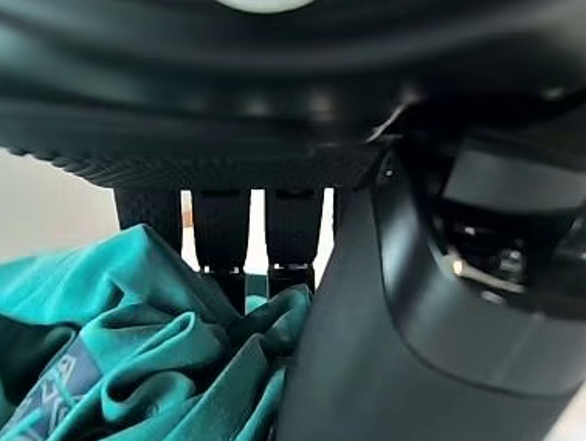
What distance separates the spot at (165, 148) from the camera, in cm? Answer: Around 6.9 cm.
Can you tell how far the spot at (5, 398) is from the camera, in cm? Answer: 10.0 cm.
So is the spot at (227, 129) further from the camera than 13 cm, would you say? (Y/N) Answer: N
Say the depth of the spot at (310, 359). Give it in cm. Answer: It's about 6.9 cm away.
